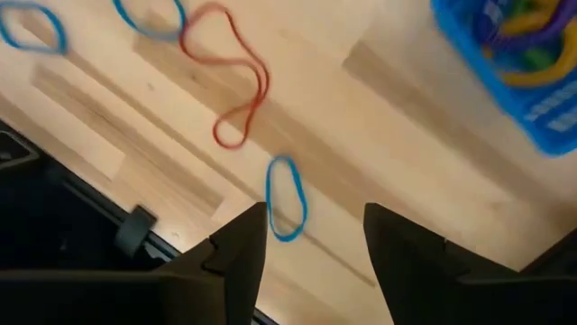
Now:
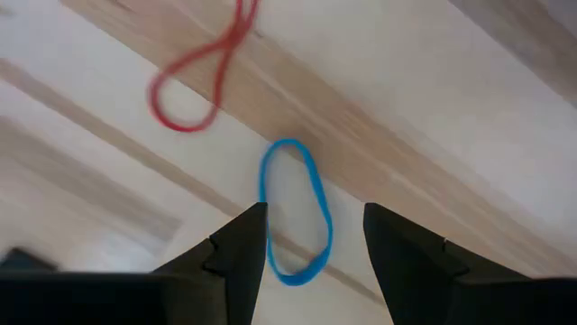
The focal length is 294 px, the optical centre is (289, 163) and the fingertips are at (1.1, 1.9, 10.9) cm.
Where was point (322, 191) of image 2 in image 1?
[300, 186]
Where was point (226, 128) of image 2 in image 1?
[250, 148]
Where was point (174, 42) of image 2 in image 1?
[225, 103]
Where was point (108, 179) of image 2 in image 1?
[190, 172]
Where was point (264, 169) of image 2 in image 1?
[269, 172]
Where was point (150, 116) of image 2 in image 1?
[213, 140]
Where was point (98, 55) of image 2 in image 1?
[190, 109]
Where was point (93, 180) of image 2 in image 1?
[182, 172]
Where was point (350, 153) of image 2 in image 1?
[316, 165]
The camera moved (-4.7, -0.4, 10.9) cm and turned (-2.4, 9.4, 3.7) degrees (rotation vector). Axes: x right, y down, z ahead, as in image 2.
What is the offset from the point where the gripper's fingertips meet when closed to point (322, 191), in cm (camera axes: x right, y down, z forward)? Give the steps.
Same point in image 1: (300, 186)
Lens distortion: small
Corrected for the turn = (300, 186) rotated by (2.4, -9.4, -3.7) degrees = (253, 175)
Disparity in x = 253 - 322 = -69 px
Pixels from centre = 253 - 289 = -36 px
Depth = (focal length · move right - pixels from centre · move ahead) / disparity = (294 · (-4.7) - (-36) · 10.9) / (-69) = (-1381.8 - (-392.4)) / (-69) = -989.4 / (-69) = 14.3 cm
Right of the camera = (x - centre x) · depth / focal length = (322 - 289) · 14.3 / 294 = 1.6 cm
Down from the camera = (y - centre y) · depth / focal length = (191 - 163) · 14.3 / 294 = 1.4 cm
From the fingertips = (right, down, depth) - fingertips = (1.6, 1.4, 14.3) - (1.1, 1.9, 10.9) = (0.5, -0.5, 3.4) cm
Between the fingers? no
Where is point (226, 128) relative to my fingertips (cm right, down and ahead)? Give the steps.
Same point in image 1: (250, 148)
Lens distortion: small
Corrected for the turn = (250, 148) rotated by (2.4, -9.4, -3.7) degrees = (198, 139)
Disparity in x = 198 - 226 = -28 px
Pixels from centre = 198 - 289 = -91 px
Depth = (focal length · move right - pixels from centre · move ahead) / disparity = (294 · (-4.7) - (-91) · 10.9) / (-28) = (-1381.8 - (-991.9)) / (-28) = -389.9 / (-28) = 13.9 cm
Right of the camera = (x - centre x) · depth / focal length = (226 - 289) · 13.9 / 294 = -3.0 cm
Down from the camera = (y - centre y) · depth / focal length = (128 - 163) · 13.9 / 294 = -1.7 cm
From the fingertips = (right, down, depth) - fingertips = (-3.0, -1.7, 13.9) - (1.1, 1.9, 10.9) = (-4.1, -3.6, 3.0) cm
Between the fingers? no
